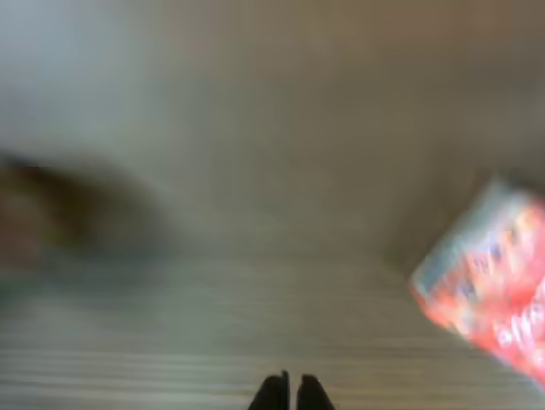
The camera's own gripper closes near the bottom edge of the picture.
Tell me the along-axis distance from the gripper's tips to the red packet at x=525, y=282. Measure in centimetres. A rough figure will do.

6

Quick one: lateral offset from the jaws to the red packet at x=525, y=282 (centimetres)? A rough figure will do.

8 to the right

